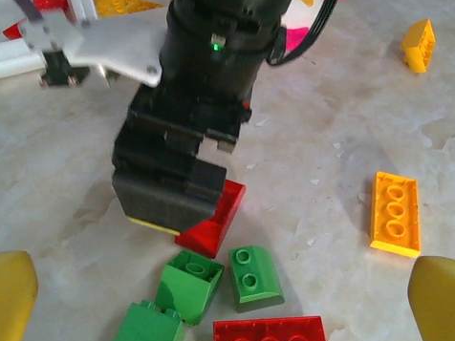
Suppose a detector swapped the horizontal pixel positions of the small orange plastic brick located at [394, 228] and the red lego located at [294, 339], with x growing rightward. Would the x-value it gives the small orange plastic brick located at [394, 228] be too large or too small? too small
In image terms, which way, left or right, should the gripper shift to go from the green brick located at [258, 290] over to the small orange plastic brick located at [394, 228]? right
